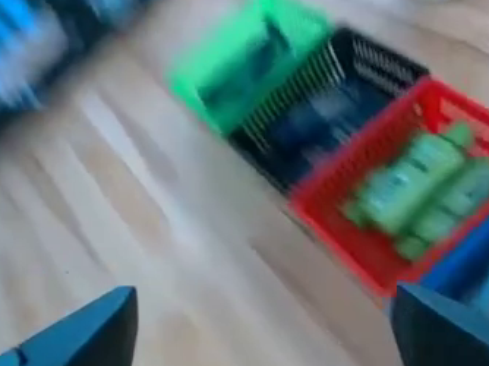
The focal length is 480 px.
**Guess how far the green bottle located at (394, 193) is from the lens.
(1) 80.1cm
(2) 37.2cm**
2

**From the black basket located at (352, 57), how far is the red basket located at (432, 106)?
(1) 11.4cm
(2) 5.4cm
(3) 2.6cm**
1

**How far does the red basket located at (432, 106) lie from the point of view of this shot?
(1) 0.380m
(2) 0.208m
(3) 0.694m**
1

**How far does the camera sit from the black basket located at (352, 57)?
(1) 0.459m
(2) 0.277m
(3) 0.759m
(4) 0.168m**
1

